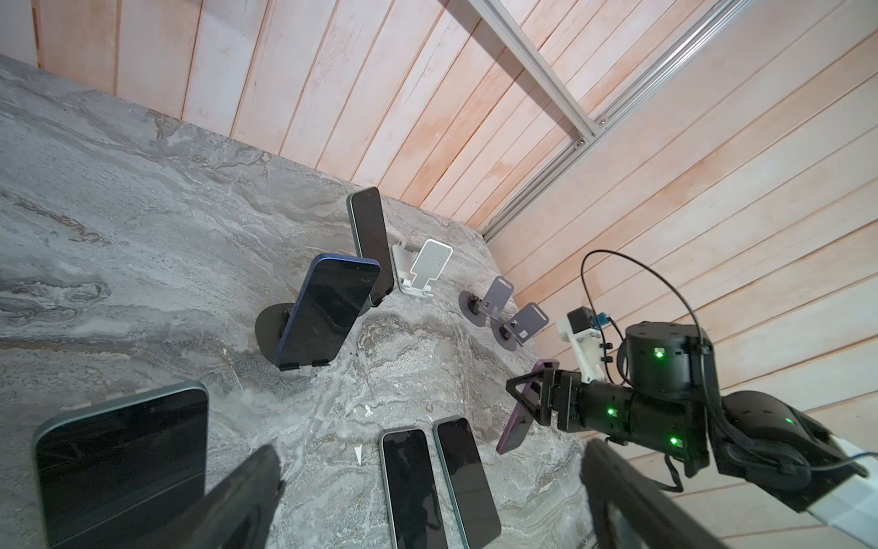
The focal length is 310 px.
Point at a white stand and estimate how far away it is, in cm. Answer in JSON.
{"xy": [419, 267], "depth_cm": 55.4}
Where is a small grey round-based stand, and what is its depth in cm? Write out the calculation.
Pixel: (468, 302)
Edge pixels: (463, 291), (479, 326)
Apparent size = √((479 - 463)² + (326 - 291)²) = 38 px
Actual size ≈ 8.4 cm
Depth = focal length × actual size / apparent size = 310 × 8.4 / 38 = 68.5 cm
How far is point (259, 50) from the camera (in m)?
0.447
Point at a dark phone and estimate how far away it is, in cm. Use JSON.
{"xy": [339, 279], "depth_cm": 29.6}
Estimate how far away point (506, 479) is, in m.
0.489
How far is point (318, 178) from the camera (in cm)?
59.3
